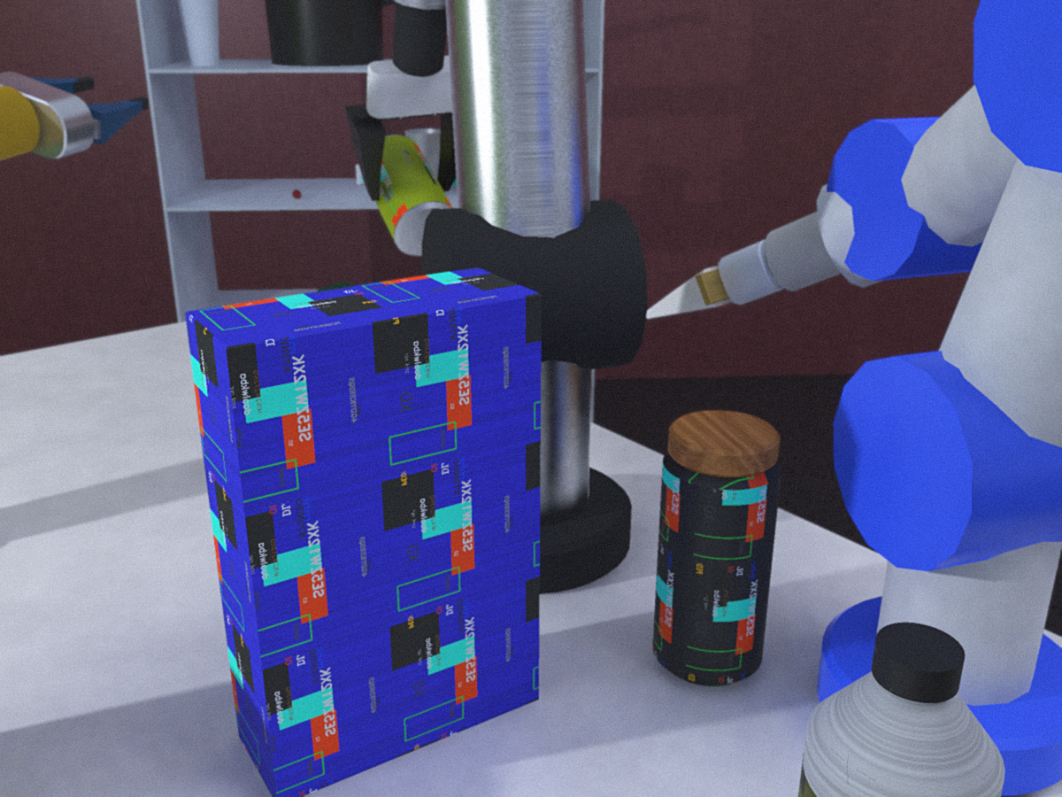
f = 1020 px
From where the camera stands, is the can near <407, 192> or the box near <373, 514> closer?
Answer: box
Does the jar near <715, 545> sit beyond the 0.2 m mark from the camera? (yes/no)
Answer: yes
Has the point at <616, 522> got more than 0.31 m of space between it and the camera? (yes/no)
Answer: yes
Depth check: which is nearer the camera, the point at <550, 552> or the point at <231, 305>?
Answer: point at <231, 305>
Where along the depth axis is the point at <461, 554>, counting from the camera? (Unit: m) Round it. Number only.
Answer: 0.50
